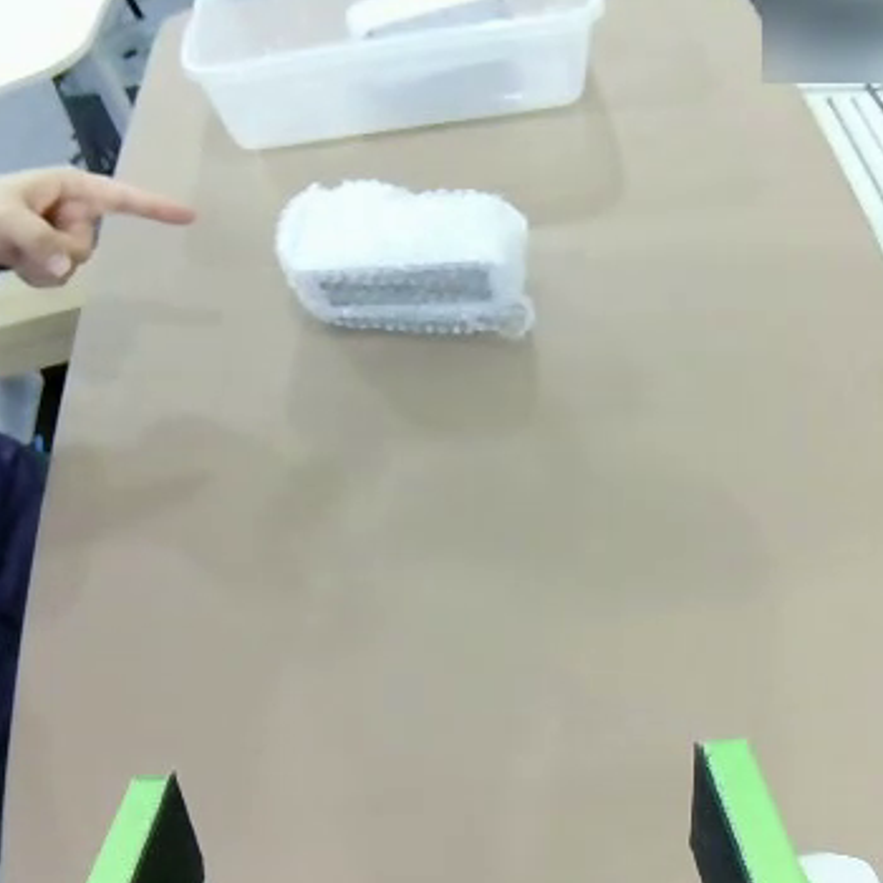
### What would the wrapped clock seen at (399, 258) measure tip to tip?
About 155 millimetres

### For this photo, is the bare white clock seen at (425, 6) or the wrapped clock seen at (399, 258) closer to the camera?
The wrapped clock

